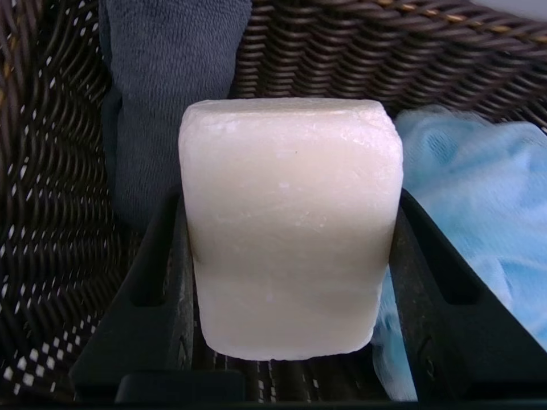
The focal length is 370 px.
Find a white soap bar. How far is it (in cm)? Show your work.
Position in the image: (292, 160)
Edge pixels: (189, 232), (394, 225)
Apparent size = √((394 - 189)² + (232 - 225)²) = 205 px
Physical size ≈ 5.5 cm
Depth = focal length × physical size / apparent size = 370 × 5.5 / 205 = 9.9 cm
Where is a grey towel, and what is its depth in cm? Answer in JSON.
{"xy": [170, 39], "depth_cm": 14.3}
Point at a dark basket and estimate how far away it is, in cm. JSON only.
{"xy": [38, 249], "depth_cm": 15.6}
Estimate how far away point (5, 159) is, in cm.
13.4
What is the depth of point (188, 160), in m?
0.092
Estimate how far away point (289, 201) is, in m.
0.095
